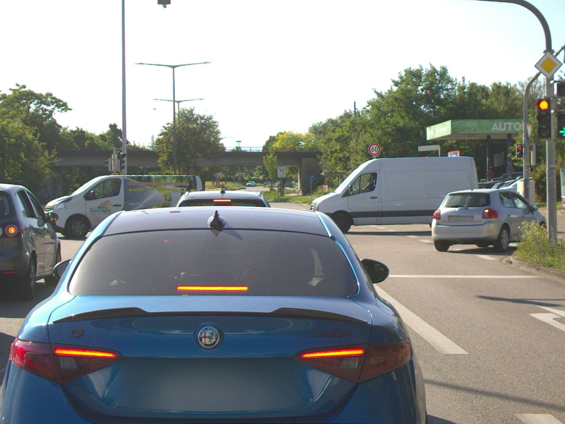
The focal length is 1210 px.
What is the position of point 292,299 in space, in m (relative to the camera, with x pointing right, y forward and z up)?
(0.04, 4.82, -0.34)

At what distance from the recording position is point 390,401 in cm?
467

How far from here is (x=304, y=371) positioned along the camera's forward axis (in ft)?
14.8

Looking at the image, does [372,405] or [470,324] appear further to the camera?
[470,324]

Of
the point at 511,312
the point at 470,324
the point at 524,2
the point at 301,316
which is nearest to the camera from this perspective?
the point at 301,316

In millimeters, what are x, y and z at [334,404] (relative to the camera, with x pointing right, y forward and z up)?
(200, 4645, -731)

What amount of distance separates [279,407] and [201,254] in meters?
0.74

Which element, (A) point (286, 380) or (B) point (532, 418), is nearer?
(A) point (286, 380)

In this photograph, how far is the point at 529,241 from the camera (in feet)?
84.7

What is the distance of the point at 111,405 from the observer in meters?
4.62

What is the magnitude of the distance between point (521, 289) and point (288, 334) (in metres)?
14.6

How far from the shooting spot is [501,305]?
16335mm

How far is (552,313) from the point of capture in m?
15.3

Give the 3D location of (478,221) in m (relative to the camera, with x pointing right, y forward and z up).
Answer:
(4.56, 28.22, -0.21)

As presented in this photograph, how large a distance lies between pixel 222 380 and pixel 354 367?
20.5 inches

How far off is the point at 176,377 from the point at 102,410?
31 centimetres

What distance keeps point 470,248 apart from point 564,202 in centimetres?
3250

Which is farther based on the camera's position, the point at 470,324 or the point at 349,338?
the point at 470,324

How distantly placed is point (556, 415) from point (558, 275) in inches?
535

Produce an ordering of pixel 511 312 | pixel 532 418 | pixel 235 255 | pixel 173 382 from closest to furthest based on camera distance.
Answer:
pixel 173 382, pixel 235 255, pixel 532 418, pixel 511 312

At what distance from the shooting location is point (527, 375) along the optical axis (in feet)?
33.3

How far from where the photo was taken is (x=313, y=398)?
465 cm

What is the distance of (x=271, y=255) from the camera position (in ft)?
17.2
